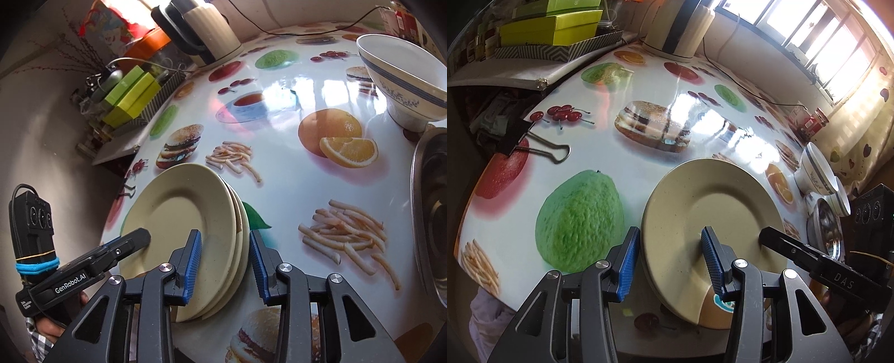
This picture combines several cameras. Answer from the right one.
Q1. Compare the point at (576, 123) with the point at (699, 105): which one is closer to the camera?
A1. point at (576, 123)

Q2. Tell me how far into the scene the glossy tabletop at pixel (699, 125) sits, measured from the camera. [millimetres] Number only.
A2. 229

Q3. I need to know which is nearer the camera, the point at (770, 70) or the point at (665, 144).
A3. point at (665, 144)

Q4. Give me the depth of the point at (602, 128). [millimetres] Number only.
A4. 170

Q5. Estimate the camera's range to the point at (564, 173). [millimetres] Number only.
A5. 132

